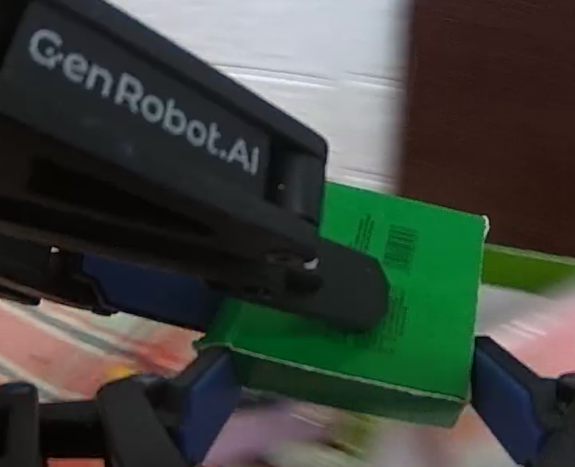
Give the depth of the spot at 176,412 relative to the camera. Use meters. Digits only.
0.098

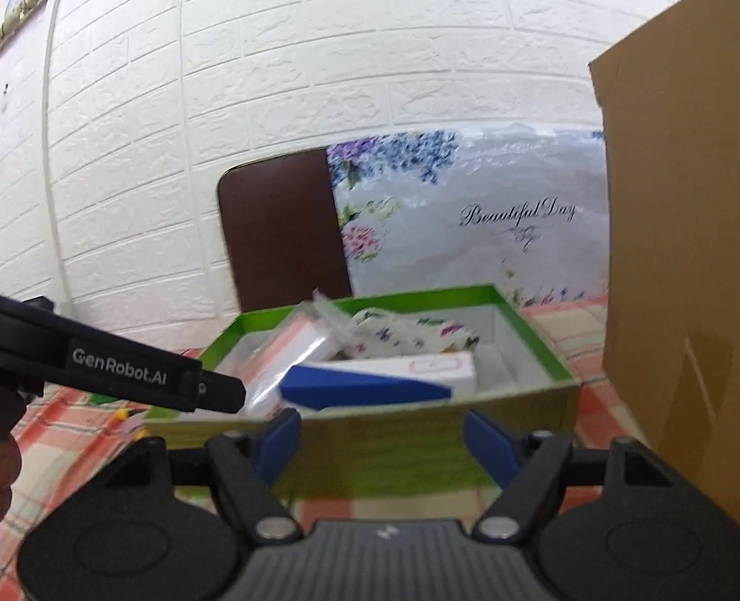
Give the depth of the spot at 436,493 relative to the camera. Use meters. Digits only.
0.209

